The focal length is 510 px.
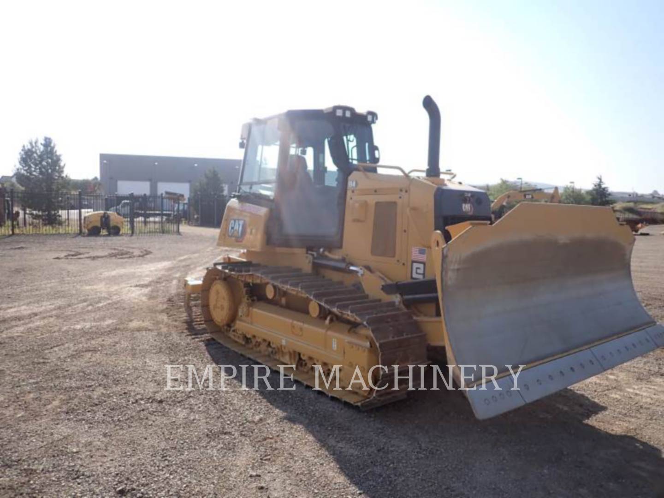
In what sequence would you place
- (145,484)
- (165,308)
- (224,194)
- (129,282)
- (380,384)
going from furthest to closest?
(224,194) → (129,282) → (165,308) → (380,384) → (145,484)

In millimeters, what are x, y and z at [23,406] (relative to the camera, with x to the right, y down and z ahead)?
(-2865, 1468, 4777)

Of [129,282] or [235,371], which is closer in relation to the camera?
[235,371]

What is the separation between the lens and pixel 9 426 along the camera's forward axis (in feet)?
14.3

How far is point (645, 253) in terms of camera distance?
20.2 metres

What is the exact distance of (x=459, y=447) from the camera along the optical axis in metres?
4.17

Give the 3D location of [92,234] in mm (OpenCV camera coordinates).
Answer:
(-11368, -689, 24391)

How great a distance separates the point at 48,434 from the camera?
4.24 m

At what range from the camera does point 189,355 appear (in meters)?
6.58

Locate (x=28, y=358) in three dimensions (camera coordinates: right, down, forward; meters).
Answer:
(-3.66, 1.32, 6.21)

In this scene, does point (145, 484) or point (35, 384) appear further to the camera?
point (35, 384)

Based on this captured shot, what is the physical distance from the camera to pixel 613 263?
18.3 ft

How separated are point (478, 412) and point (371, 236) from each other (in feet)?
7.49

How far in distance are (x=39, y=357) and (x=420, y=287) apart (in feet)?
15.4

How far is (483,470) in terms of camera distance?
12.5 feet

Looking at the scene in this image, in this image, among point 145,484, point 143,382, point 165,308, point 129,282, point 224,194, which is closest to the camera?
point 145,484

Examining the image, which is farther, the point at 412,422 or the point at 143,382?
the point at 143,382

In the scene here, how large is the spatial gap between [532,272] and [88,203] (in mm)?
30090

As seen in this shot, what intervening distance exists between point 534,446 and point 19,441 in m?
4.15

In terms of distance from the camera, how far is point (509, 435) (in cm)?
439

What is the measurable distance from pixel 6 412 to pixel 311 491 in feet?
9.87

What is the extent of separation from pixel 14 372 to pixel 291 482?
12.6 ft

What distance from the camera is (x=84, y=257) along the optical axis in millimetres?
16094
